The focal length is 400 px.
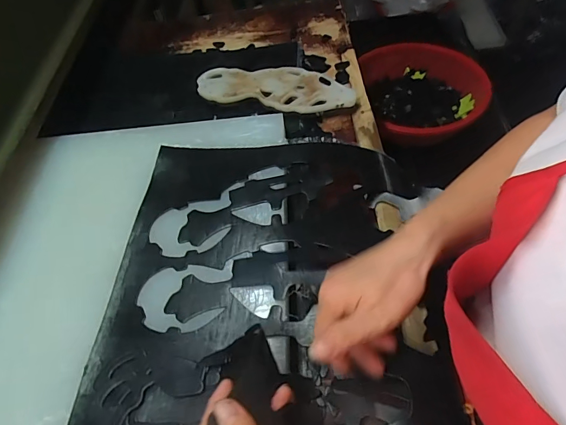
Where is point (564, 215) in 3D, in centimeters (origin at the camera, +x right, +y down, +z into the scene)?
(17.1, 0.1, 23.7)

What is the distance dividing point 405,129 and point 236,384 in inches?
34.59

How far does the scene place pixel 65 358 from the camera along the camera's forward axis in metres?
0.428

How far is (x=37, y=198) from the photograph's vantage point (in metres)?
0.548

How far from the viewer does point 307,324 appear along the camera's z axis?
1.324ft

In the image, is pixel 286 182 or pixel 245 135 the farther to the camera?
pixel 245 135

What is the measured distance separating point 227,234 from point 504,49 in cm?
176.1

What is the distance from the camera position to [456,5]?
5.315ft

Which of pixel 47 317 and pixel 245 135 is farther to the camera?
pixel 245 135

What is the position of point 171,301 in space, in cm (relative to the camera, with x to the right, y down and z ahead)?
(-12.2, 9.6, 44.8)

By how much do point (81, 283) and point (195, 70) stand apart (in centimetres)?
46.2

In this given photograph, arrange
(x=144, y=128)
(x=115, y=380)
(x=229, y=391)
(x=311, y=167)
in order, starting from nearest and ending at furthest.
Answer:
(x=229, y=391), (x=115, y=380), (x=311, y=167), (x=144, y=128)

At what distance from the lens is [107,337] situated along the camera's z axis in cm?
43.1

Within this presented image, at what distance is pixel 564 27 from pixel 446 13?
0.466 m

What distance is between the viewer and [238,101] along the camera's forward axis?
666 mm

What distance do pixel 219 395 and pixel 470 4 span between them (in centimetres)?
192.0

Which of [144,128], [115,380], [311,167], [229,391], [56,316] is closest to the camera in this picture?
[229,391]

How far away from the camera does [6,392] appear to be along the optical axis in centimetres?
41.5

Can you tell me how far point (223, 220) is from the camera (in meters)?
0.499

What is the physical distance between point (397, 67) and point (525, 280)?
1148 mm

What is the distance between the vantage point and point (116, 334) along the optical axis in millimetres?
433

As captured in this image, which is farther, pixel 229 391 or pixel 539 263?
pixel 229 391

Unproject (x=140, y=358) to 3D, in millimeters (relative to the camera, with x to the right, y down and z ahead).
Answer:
(-143, 145, 415)
